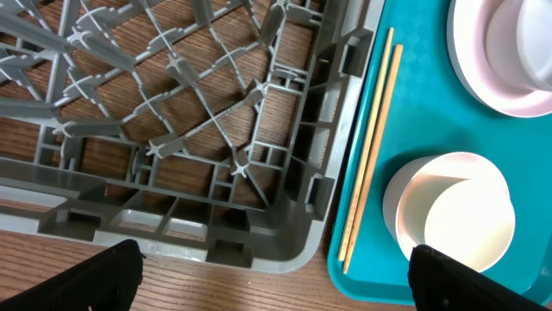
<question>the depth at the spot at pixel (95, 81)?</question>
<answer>8.7 inches</answer>
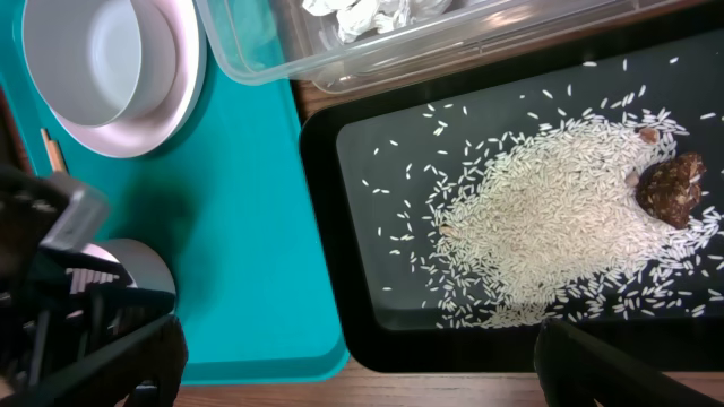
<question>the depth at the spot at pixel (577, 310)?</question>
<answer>9.6 inches</answer>
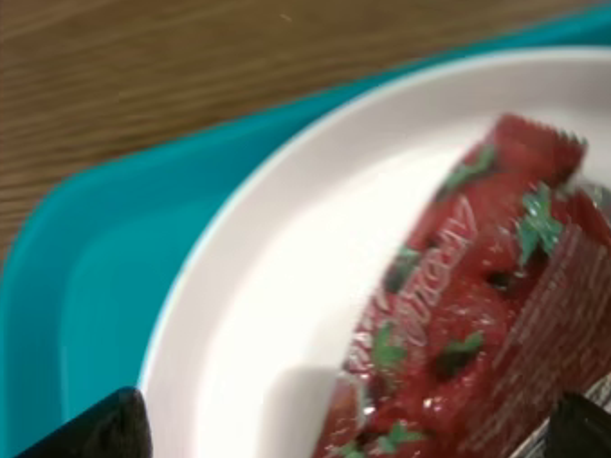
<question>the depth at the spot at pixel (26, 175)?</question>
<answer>8.7 inches</answer>
